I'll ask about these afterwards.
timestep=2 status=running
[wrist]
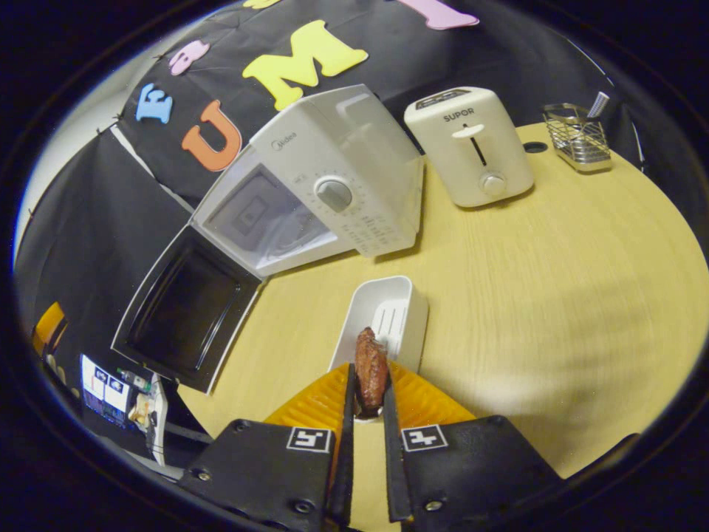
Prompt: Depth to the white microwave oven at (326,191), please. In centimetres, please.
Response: Roughly 22.9 centimeters from the viewpoint.

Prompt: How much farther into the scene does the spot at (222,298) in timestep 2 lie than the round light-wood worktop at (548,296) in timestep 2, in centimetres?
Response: Around 30.6 centimeters deeper.

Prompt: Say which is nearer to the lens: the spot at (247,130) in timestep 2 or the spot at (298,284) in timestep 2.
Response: The spot at (298,284) in timestep 2 is closer to the camera.

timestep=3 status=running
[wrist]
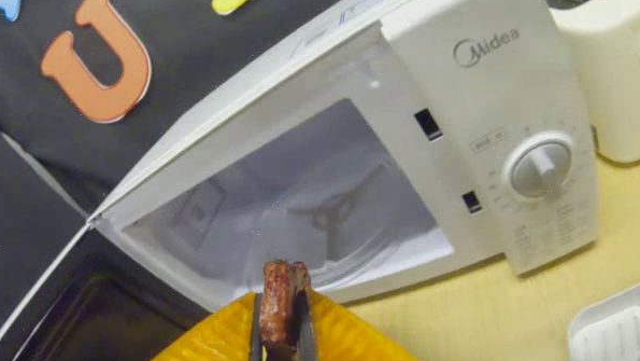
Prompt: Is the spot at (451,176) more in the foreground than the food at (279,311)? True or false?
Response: false

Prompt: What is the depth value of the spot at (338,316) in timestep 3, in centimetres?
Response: Depth: 12.1 centimeters.

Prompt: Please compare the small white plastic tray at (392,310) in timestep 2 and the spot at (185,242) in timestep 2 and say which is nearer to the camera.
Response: I'd say the small white plastic tray at (392,310) in timestep 2.

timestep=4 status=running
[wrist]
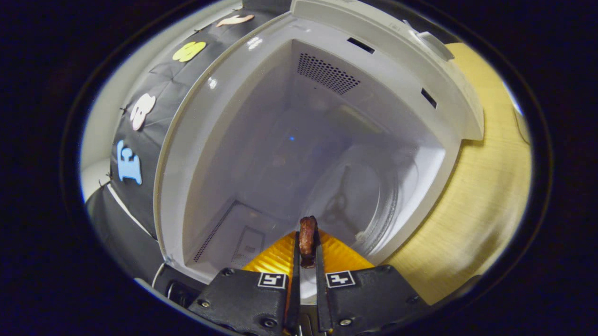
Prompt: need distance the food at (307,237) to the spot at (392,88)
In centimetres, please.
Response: Straight line: 15.7 centimeters.

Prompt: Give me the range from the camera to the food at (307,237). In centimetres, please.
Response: Estimated at 10.7 centimeters.

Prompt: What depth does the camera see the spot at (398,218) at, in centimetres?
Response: About 11.5 centimeters from the camera.

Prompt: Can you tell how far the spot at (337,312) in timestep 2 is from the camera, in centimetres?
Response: I'd say 31.1 centimeters.

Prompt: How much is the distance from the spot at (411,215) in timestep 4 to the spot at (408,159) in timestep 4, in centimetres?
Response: About 7.9 centimeters, straight-line.

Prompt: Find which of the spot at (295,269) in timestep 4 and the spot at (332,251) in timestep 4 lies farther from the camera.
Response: The spot at (332,251) in timestep 4 is deeper.

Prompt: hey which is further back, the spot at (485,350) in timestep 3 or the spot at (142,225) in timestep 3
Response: The spot at (142,225) in timestep 3 is deeper.

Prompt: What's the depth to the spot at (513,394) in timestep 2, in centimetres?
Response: Around 11.7 centimeters.

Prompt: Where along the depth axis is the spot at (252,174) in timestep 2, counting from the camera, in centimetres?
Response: 28.0 centimeters, roughly.

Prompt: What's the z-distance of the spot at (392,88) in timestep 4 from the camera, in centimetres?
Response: About 9.0 centimeters.

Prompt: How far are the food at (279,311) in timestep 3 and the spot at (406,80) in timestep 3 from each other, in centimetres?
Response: Approximately 13.1 centimeters.

